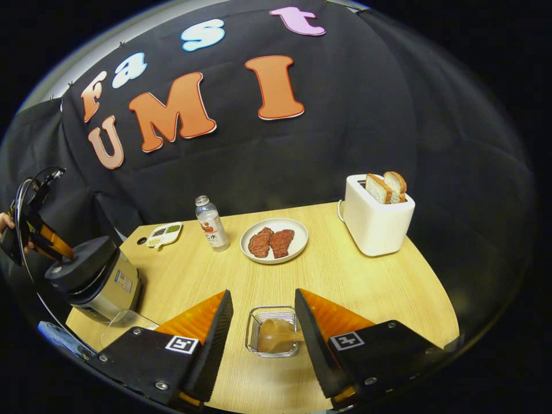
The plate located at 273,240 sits 533 millimetres from the camera.
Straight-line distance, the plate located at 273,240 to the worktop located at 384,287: 341 millimetres.
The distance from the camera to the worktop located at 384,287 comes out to 318 millimetres.
